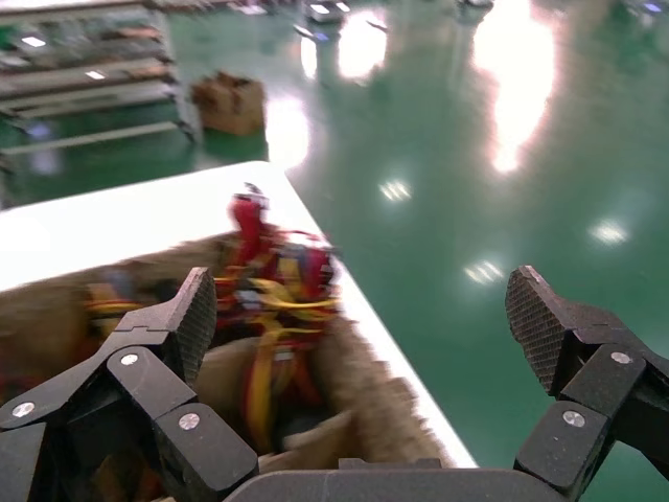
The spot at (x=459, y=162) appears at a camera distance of 2.61 m.
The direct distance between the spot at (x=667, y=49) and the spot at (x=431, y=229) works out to 3.78 m.
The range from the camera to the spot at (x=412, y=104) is 3.31 m.
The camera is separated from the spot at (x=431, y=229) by 2.11 m.
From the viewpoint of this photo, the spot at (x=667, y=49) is 4.20 m away.
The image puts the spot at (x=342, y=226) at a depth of 2.14 m.
